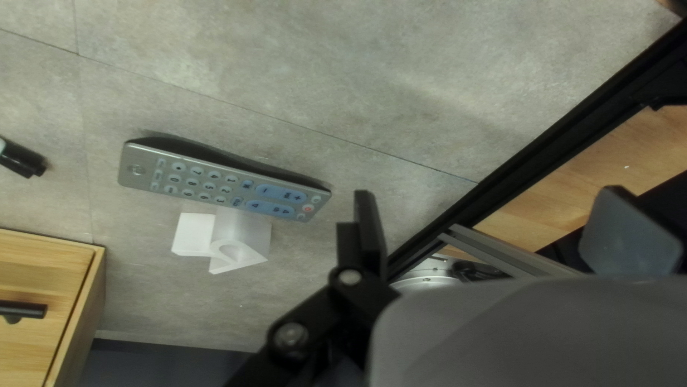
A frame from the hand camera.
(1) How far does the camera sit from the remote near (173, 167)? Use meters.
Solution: Maybe 0.265 meters.
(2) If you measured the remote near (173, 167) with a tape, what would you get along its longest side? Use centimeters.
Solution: Looks like 14.9 centimeters.
